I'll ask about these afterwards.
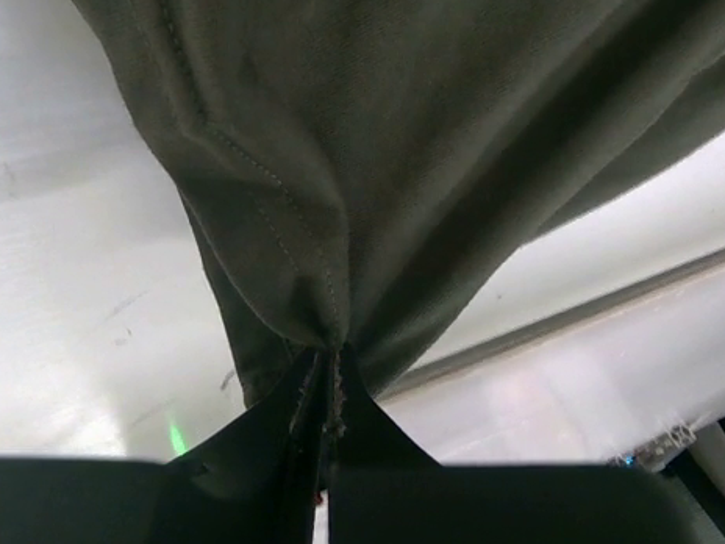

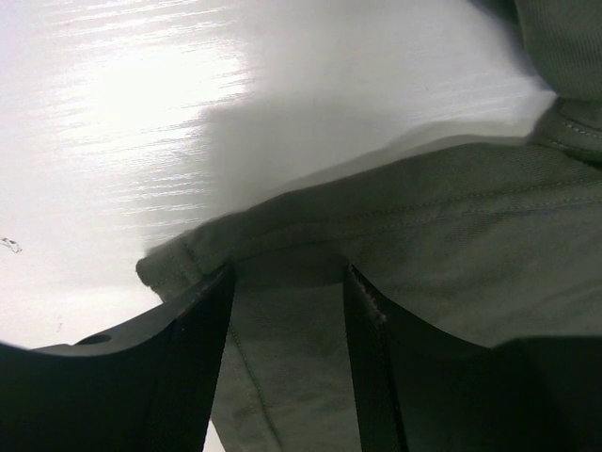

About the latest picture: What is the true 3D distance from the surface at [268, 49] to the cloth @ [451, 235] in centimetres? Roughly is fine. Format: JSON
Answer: {"result_cm": 9}
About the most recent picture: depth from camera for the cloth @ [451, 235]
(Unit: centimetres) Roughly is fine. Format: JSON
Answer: {"result_cm": 14}
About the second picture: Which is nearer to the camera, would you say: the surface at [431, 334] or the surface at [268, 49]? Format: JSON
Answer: {"result": "surface at [431, 334]"}
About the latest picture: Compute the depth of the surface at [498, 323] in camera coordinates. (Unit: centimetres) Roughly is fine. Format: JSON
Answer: {"result_cm": 16}
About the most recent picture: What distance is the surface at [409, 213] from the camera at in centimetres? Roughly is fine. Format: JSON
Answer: {"result_cm": 14}
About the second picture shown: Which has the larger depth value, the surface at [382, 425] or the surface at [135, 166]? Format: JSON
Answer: {"result": "surface at [135, 166]"}
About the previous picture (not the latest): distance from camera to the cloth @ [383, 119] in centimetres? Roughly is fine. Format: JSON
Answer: {"result_cm": 18}
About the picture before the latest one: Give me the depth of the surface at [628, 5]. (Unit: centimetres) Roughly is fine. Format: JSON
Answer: {"result_cm": 19}
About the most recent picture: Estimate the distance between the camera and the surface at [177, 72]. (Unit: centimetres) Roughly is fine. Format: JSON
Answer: {"result_cm": 12}
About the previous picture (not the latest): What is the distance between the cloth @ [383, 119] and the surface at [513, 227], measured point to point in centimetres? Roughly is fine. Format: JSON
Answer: {"result_cm": 8}
